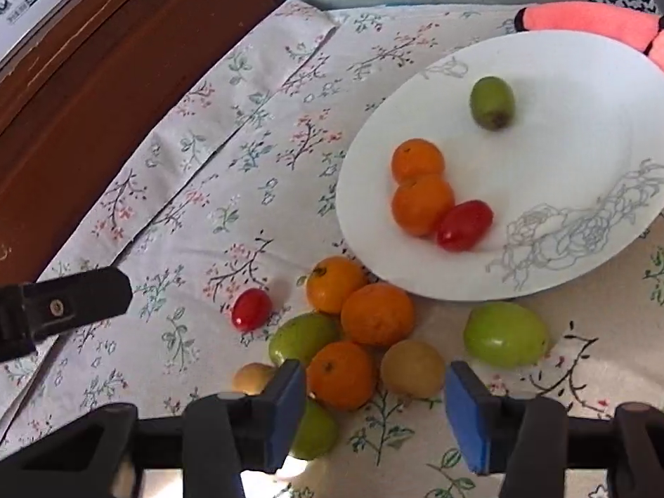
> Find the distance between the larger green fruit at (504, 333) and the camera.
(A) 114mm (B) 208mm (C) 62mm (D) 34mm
B
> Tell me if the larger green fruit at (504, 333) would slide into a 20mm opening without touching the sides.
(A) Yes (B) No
B
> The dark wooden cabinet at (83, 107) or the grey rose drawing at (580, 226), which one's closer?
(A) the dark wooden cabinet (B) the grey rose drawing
B
